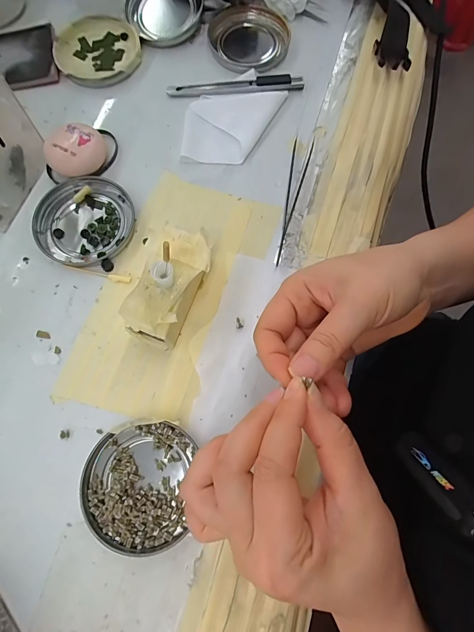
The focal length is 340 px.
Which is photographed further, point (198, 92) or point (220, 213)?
point (198, 92)

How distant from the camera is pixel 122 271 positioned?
0.27m

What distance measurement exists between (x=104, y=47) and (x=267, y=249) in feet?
0.88

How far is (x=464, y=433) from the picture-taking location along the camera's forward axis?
7.41 inches

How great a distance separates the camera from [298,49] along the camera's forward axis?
33.0 cm

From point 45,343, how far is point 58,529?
12.7 cm

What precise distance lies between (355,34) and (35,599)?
0.54 meters

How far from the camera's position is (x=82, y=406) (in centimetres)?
24.1

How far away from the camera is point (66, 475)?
0.751 ft

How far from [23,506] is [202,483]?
0.466 ft

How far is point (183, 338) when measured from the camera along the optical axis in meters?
0.25

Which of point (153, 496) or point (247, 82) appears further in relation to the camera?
point (247, 82)

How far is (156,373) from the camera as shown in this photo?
0.813 feet

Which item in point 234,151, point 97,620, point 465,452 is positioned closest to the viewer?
point 465,452

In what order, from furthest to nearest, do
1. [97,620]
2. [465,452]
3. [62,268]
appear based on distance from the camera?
[62,268]
[97,620]
[465,452]

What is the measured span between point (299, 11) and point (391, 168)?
19.5 centimetres

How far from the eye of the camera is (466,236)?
0.24 m

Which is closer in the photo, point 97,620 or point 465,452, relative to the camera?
point 465,452

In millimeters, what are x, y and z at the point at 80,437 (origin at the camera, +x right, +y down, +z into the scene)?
(-109, 85, 235)

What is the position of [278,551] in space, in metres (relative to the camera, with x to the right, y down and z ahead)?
(0.017, 0.097, 0.139)

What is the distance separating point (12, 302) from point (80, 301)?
52 millimetres

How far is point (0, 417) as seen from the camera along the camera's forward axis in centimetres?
23.9

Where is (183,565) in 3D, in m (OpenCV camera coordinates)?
(-0.034, 0.160, 0.215)
